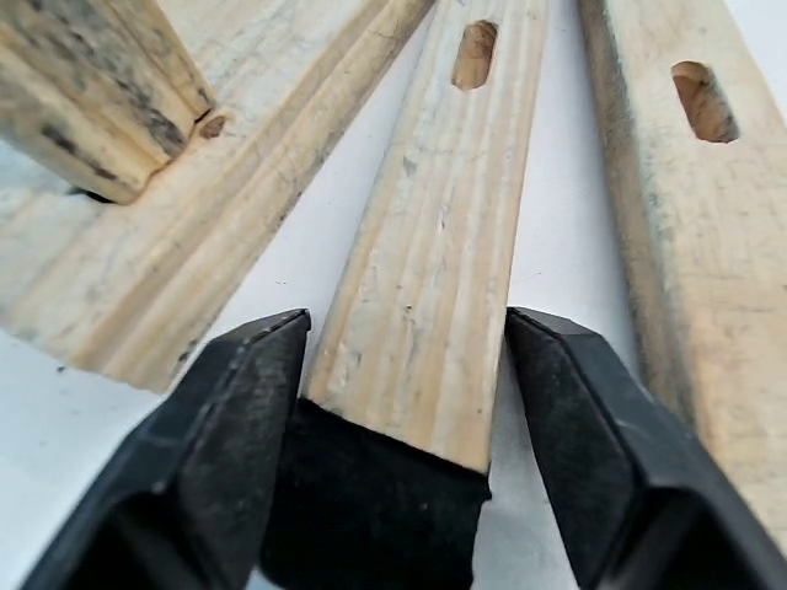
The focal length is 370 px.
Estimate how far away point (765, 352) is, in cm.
7.3
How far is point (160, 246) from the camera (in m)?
0.09
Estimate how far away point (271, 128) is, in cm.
10.8
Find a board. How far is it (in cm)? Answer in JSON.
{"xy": [408, 350], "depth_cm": 8.4}
